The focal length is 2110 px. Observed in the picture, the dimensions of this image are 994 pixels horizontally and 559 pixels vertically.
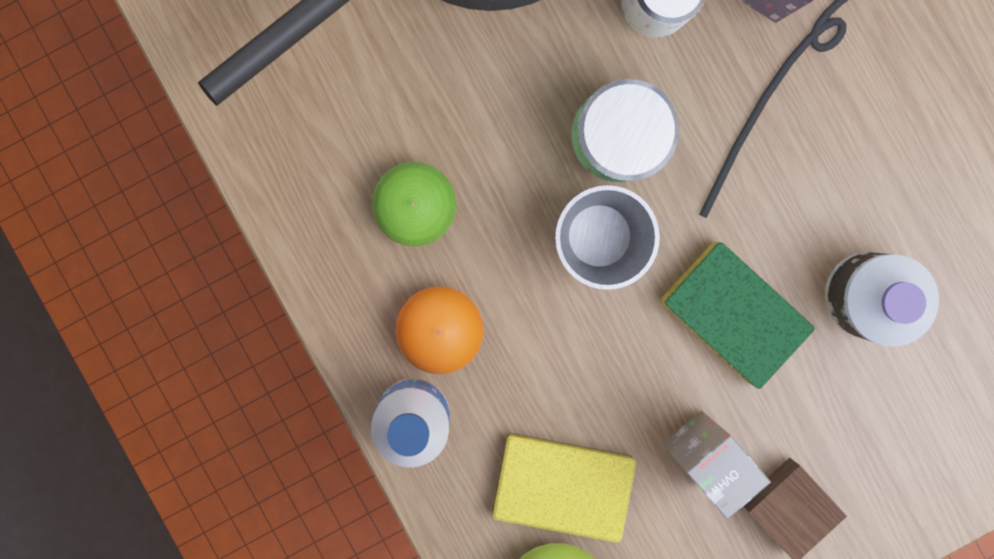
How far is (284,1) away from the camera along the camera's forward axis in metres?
1.639

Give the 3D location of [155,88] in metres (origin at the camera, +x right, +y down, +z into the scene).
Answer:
(-0.384, -0.214, 2.369)

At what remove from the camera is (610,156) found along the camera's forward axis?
60.50 inches

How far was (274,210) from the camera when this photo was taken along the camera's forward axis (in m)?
1.644

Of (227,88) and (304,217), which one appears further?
(304,217)

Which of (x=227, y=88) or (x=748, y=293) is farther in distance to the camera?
(x=748, y=293)

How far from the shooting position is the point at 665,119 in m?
1.537

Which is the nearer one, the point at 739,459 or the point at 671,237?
the point at 739,459

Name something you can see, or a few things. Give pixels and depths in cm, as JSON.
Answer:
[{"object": "box", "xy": [716, 463], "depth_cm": 147.2}]

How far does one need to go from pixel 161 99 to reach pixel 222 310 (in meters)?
0.247

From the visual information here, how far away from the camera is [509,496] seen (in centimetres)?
162.6

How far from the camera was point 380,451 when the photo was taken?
154.0 cm

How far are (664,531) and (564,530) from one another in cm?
8.5

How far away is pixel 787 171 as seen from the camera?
1.649 m

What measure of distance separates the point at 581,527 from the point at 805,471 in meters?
0.178

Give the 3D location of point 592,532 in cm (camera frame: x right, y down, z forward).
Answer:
(7.4, 19.6, 162.8)

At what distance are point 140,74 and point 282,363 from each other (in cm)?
36.3

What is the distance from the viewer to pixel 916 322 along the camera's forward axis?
1537 millimetres
